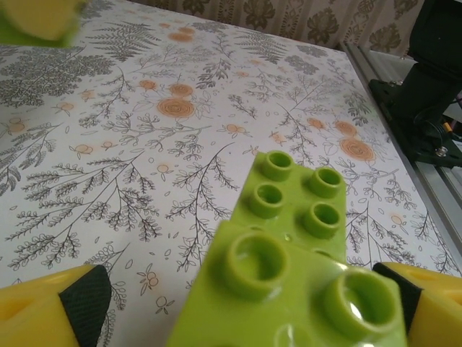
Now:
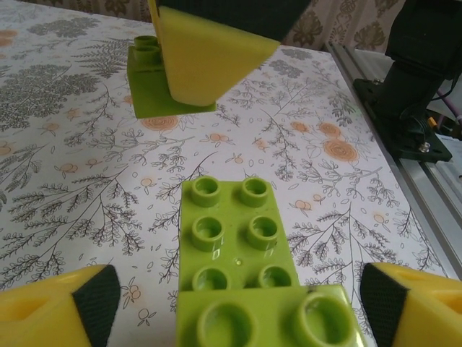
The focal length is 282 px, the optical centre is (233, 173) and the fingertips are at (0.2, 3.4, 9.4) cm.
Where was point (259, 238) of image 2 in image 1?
[318, 222]
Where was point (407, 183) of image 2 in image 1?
[423, 186]
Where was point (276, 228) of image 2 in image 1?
[338, 218]
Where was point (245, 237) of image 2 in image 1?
[300, 222]
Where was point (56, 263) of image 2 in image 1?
[72, 245]
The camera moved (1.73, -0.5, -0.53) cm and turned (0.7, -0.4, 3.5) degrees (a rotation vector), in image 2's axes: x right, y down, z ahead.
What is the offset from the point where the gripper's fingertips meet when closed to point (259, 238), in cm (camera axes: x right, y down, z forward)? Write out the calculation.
Match in image 1: (318, 222)
Lens distortion: small
Corrected for the turn = (318, 222) rotated by (-0.7, 0.4, -3.5) degrees = (323, 220)
Disparity in x = 323 - 259 = 64 px
Pixels from centre = 323 - 233 = 90 px
Depth = (focal length × move right - pixels from centre × move ahead) / disparity = (282 × 1.73 - 90 × (-0.53)) / 64 = (487.86 - (-47.7)) / 64 = 535.56 / 64 = 8.4 cm
Right of the camera = (x - centre x) × depth / focal length = (259 - 233) × 8.4 / 282 = 0.8 cm
Down from the camera = (y - centre y) × depth / focal length = (238 - 173) × 8.4 / 282 = 1.9 cm
Offset = (right, down, depth) - fingertips = (0.8, 1.9, 8.4) - (0.2, 3.4, 9.4) = (0.6, -1.5, -1.0) cm
Between the fingers? maybe
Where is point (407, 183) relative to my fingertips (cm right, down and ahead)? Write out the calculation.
Match in image 1: (423, 186)
Lens distortion: small, but the parallax is too slight for a reliable depth
Depth by eye ≈ 28.6 cm
Right of the camera ≈ 17.8 cm
Down from the camera ≈ 1.0 cm
Offset = (right, down, depth) - fingertips = (17.8, 1.0, 28.6) - (0.2, 3.4, 9.4) = (17.6, -2.4, 19.2) cm
Between the fingers? no
